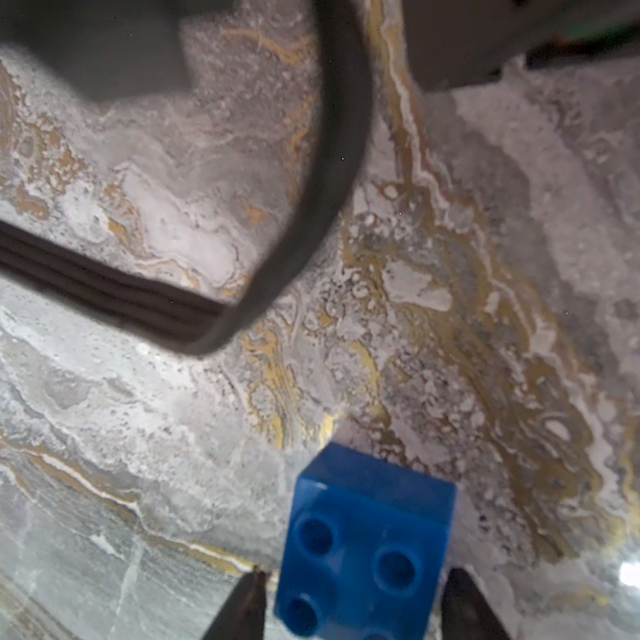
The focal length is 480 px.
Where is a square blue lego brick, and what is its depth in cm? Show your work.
Pixel: (367, 539)
Opposite edges: (286, 540), (438, 578)
Span in the image = √((438 − 286)² + (578 − 540)²) = 157 px
True span ≈ 3.0 cm
Distance = focal length × true span ÷ span in the image = 480 × 3.0 ÷ 157 = 9.2 cm
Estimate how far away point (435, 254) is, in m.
0.103
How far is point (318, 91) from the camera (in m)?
0.107
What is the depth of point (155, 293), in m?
0.125
